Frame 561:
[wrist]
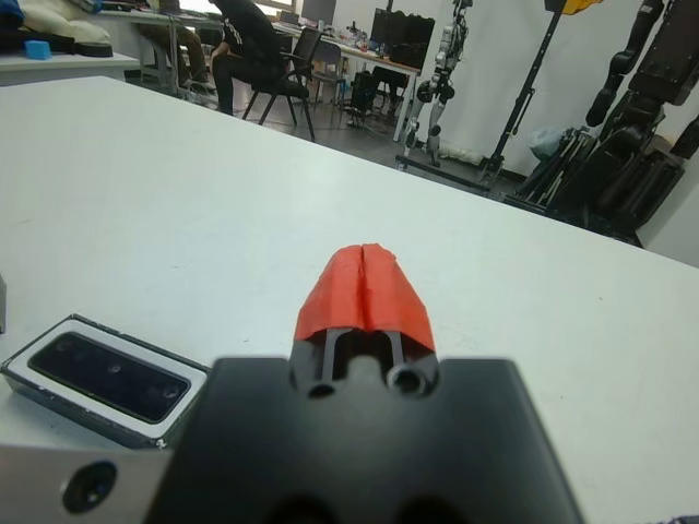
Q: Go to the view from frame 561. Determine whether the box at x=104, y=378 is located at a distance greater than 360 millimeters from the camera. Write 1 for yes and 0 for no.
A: 0
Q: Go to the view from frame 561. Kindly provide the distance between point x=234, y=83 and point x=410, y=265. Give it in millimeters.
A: 3375 millimeters
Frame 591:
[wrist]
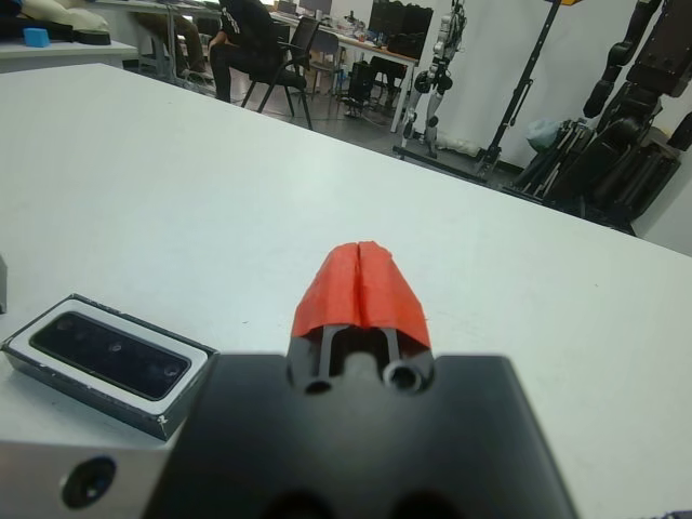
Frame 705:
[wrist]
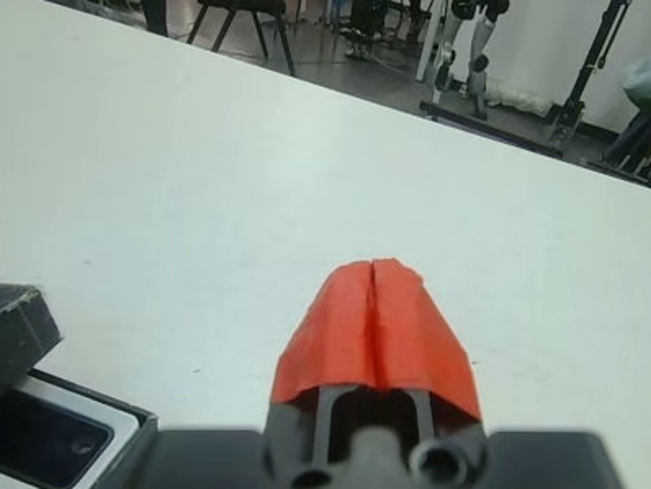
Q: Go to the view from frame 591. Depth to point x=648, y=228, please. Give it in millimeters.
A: 2408 millimeters
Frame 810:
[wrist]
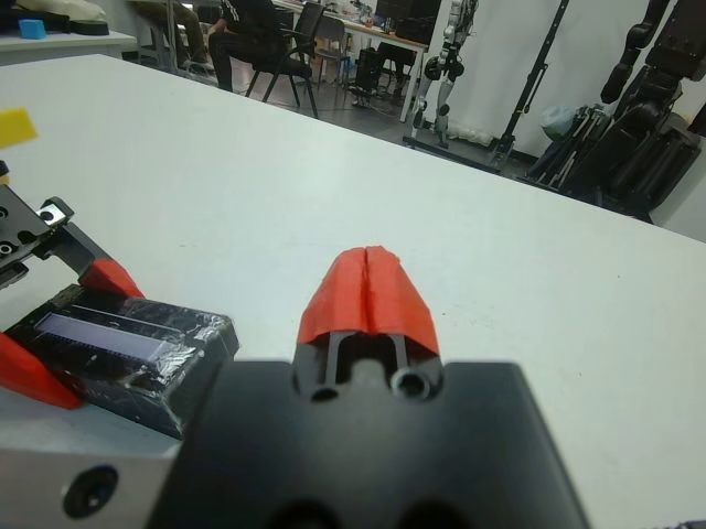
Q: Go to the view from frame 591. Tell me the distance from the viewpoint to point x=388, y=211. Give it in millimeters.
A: 444 millimeters
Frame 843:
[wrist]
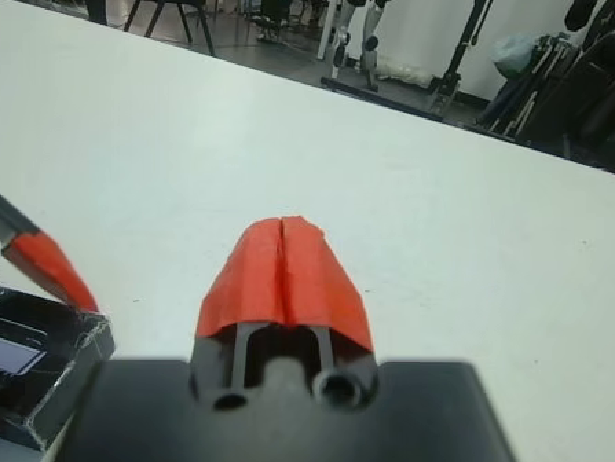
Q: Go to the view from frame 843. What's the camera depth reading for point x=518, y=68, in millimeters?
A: 2971 millimeters
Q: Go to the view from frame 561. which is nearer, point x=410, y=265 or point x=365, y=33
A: point x=410, y=265
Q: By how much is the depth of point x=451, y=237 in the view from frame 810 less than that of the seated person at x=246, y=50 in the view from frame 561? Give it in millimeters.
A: 2245 millimeters
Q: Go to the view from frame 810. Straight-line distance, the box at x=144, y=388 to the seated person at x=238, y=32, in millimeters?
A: 3310 millimeters
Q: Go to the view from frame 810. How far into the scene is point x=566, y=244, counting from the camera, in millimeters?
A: 437 millimeters
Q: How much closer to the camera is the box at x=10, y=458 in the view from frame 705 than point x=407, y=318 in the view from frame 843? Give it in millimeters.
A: 106 millimeters
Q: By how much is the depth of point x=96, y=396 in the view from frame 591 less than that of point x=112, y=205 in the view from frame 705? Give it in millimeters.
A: 193 millimeters
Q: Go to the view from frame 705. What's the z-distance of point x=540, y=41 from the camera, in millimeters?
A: 3234 millimeters
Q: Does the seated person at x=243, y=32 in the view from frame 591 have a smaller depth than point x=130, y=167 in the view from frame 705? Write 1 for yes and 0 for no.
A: 0
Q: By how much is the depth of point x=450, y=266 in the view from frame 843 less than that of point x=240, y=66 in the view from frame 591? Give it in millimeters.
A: 2375 millimeters
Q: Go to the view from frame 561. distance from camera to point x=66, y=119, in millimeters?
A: 507 millimeters
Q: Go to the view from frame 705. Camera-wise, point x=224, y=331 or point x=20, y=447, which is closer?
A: point x=20, y=447
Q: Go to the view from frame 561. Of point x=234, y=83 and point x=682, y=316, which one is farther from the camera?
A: point x=234, y=83
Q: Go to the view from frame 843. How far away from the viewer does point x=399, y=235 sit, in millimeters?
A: 359 millimeters
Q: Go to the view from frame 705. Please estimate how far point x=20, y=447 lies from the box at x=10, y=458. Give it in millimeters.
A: 5 millimeters
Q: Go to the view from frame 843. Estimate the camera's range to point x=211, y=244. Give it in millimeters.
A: 294 millimeters
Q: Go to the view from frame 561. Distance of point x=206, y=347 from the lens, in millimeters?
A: 233 millimeters
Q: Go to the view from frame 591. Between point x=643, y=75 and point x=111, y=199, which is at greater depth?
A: point x=643, y=75
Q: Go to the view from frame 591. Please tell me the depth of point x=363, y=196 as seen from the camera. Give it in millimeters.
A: 467 millimeters
